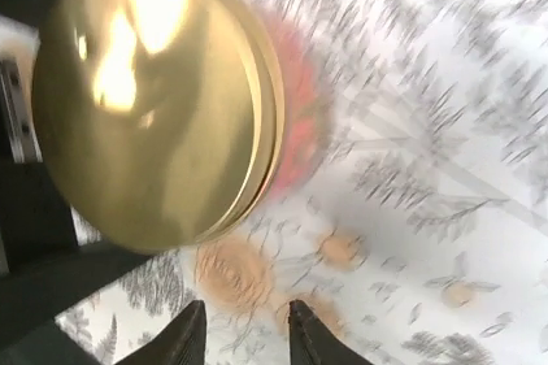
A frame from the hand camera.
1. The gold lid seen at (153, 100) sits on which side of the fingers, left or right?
left
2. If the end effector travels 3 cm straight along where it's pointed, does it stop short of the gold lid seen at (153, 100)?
yes
